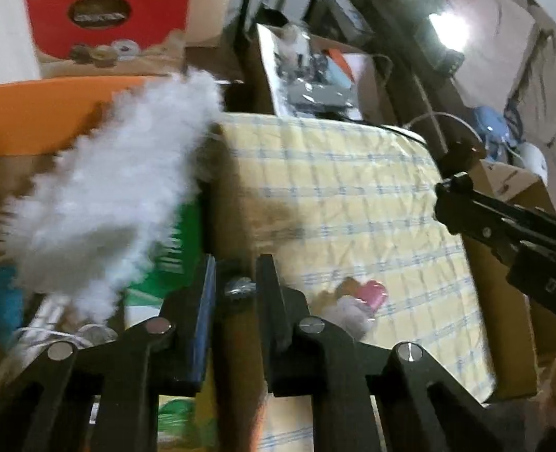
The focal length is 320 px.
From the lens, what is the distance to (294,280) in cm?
29.2

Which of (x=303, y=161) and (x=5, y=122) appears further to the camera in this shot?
(x=303, y=161)

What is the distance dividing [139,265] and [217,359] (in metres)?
0.09

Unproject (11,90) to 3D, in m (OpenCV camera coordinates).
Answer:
(-0.217, -0.105, 0.175)

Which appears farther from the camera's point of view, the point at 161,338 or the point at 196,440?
the point at 196,440

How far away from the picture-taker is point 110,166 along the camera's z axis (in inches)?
6.84

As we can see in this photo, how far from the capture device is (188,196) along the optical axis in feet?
0.75

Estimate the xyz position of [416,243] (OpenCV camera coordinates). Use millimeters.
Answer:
(167, 25, 358)

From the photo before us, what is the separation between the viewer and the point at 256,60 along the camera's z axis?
0.62 meters

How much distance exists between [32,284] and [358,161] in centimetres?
35.8

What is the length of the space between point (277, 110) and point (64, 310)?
483 millimetres

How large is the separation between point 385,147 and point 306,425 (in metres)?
0.34

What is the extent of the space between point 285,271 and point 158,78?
19.9cm

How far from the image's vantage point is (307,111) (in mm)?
617

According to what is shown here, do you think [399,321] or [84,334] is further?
[399,321]

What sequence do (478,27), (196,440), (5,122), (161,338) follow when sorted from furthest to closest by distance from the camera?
1. (478,27)
2. (5,122)
3. (196,440)
4. (161,338)

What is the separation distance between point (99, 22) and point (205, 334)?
571 millimetres

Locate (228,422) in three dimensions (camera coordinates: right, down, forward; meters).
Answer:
(-0.028, 0.134, 0.185)

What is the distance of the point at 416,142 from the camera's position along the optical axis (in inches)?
17.06

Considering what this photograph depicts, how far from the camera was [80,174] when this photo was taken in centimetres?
16.3

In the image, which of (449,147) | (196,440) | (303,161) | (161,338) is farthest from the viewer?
(449,147)

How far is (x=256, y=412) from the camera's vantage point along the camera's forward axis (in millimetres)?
155

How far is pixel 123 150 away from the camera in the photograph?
18.0 cm
